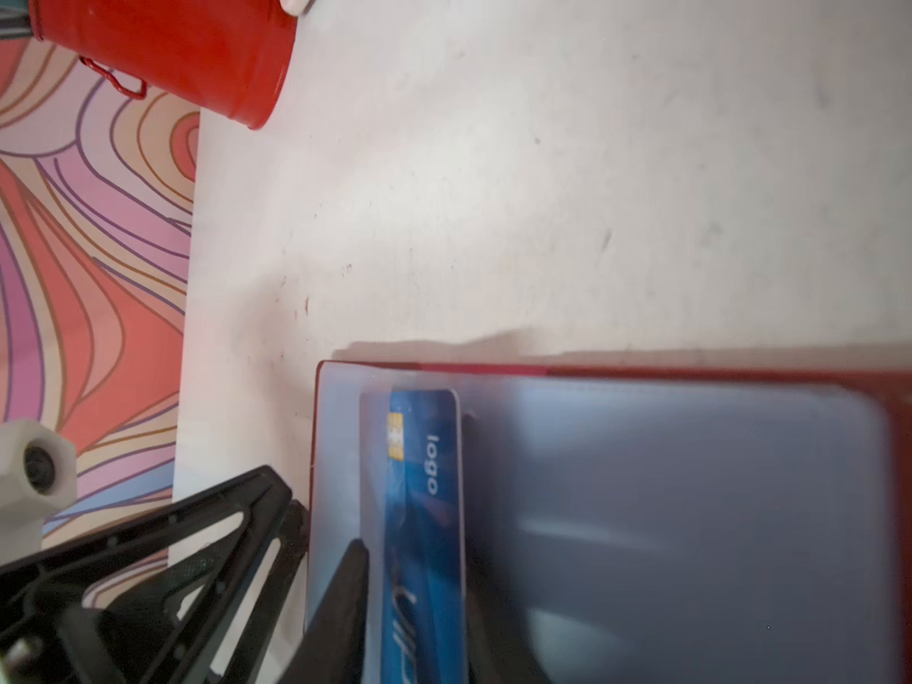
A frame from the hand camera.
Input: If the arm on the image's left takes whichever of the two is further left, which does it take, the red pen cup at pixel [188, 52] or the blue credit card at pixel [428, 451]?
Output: the red pen cup
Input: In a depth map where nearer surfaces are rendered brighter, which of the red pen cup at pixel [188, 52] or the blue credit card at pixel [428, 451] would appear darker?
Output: the red pen cup
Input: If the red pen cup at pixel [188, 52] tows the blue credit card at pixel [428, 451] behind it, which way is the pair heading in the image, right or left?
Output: left
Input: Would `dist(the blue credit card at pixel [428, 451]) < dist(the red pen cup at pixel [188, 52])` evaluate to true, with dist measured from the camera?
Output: yes
